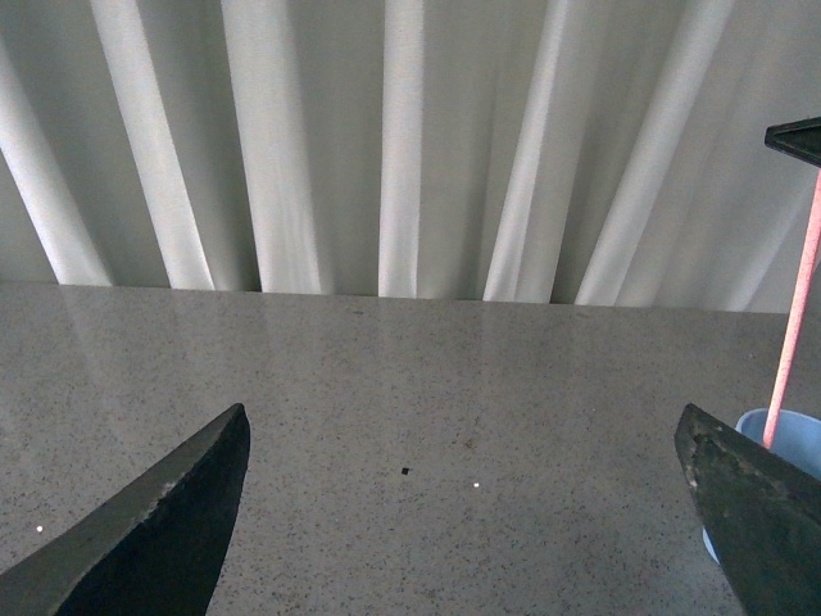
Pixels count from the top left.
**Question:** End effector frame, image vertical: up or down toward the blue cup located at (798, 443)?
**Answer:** down

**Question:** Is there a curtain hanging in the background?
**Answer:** Yes, there is.

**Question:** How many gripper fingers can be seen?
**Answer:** Two gripper fingers can be seen.

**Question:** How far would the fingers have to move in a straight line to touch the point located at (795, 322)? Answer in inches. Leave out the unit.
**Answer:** 11.0

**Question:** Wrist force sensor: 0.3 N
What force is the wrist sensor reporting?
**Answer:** 0.3 N

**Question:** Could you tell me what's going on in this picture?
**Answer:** A mostly bare, speckled grey surface lies in front of pale curtains, with two dark gripper fingers at the lower edges and a light blue container holding a pink stick on the right.

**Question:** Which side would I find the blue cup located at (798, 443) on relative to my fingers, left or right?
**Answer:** right

